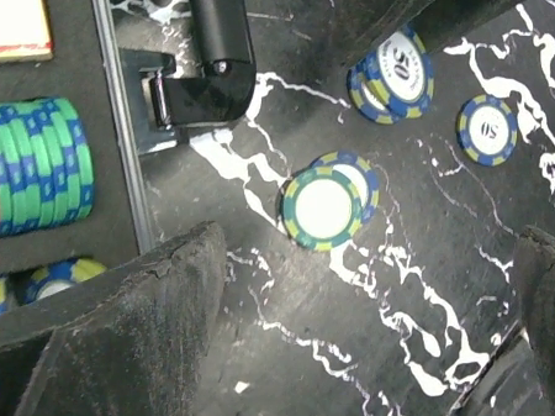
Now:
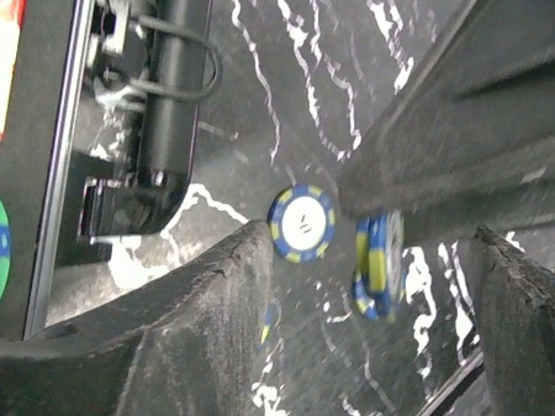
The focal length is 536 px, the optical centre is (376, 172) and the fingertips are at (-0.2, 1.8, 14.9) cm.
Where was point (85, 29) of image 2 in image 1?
out of view
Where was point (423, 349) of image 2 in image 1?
out of view
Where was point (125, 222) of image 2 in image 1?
[201, 112]
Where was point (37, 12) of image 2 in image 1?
out of view
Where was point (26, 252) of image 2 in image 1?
[110, 144]
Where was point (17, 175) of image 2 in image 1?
[81, 82]
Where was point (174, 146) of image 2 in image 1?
[227, 35]
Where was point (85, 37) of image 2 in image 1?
out of view
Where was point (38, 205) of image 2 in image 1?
[106, 103]
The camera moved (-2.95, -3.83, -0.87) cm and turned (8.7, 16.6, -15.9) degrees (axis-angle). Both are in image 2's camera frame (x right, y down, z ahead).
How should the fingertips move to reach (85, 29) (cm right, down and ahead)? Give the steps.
Match in image 1: out of view, so can't triangulate
Estimated depth ≈ 16.4 cm
Right of the camera ≈ -9.0 cm
Down from the camera ≈ -4.5 cm
From the fingertips = (right, down, depth) - fingertips = (-9.0, -4.5, 16.4) - (-0.2, 1.8, 14.9) = (-8.8, -6.3, 1.5) cm
Between the fingers? no
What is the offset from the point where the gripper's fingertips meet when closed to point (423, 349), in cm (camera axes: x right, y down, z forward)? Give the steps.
Match in image 1: out of view, so can't triangulate
Estimated depth ≈ 34.4 cm
Right of the camera = (x - centre x) × depth / focal length = (423 - 376) × 34.4 / 536 = 3.0 cm
Down from the camera = (y - centre y) × depth / focal length = (349 - 172) × 34.4 / 536 = 11.4 cm
From the fingertips = (right, down, depth) - fingertips = (3.0, 11.4, 34.4) - (-0.2, 1.8, 14.9) = (3.2, 9.6, 19.5) cm
Between the fingers? no
